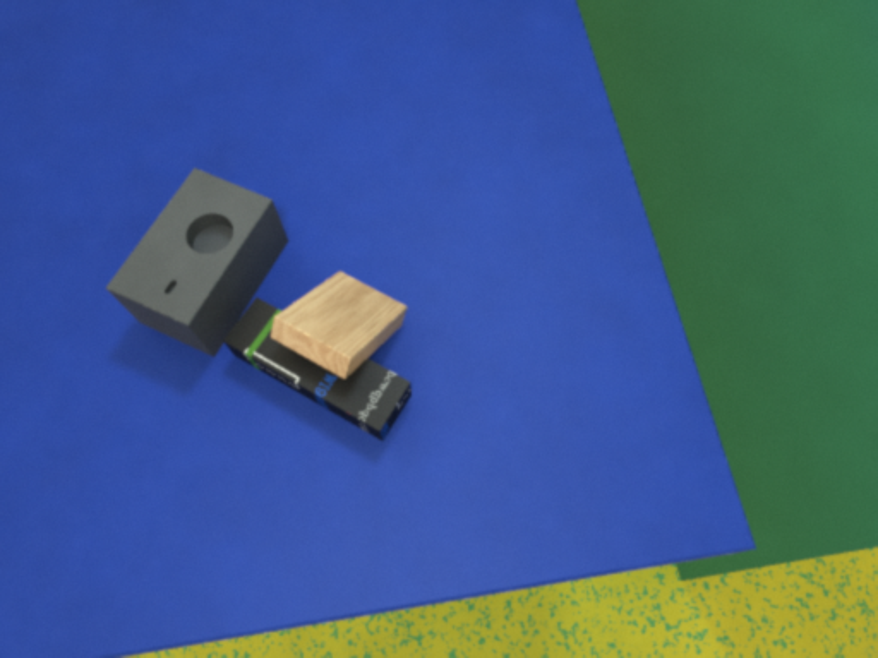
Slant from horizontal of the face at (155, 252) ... 0°
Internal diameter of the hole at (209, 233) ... 2.9 centimetres
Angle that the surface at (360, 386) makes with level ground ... 0°
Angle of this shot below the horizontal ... 67°
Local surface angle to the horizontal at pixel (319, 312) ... 34°
